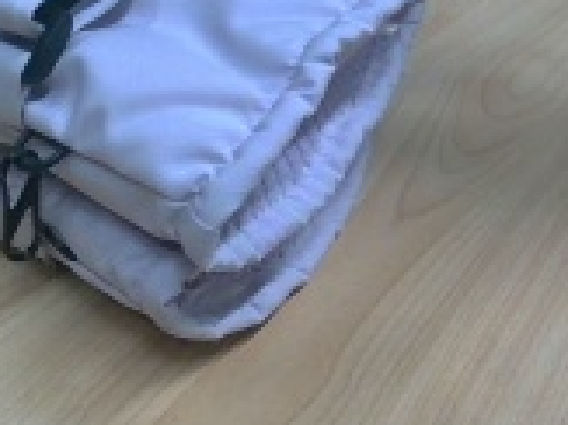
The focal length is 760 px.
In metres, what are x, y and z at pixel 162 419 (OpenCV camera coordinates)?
(-0.026, 0.043, 0.154)

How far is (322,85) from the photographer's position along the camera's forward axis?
152 millimetres

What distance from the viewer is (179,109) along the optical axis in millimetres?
144

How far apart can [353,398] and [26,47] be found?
0.332 feet

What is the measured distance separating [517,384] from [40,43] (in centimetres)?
12.8

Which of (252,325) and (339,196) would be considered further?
(339,196)

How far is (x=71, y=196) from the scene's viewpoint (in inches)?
6.28

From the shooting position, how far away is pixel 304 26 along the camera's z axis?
0.156 m

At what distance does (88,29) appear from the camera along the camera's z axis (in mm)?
152

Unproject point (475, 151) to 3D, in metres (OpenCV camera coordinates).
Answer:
(0.062, -0.020, 0.260)

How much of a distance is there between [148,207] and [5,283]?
0.060 meters

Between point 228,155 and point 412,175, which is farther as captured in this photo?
point 412,175

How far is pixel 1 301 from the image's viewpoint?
0.574 ft

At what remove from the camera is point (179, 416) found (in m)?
0.156

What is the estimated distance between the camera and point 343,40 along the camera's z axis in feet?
0.506

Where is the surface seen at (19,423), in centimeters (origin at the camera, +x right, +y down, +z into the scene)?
(-5.4, 4.3, 14.8)

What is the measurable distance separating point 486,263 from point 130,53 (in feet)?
0.378

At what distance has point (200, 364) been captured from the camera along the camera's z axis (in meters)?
0.168

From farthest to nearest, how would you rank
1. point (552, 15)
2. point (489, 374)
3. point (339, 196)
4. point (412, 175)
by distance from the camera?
point (552, 15) > point (412, 175) > point (339, 196) > point (489, 374)

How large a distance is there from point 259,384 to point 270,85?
0.065m

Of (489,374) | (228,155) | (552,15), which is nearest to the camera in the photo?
(228,155)

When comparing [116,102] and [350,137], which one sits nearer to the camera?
[116,102]
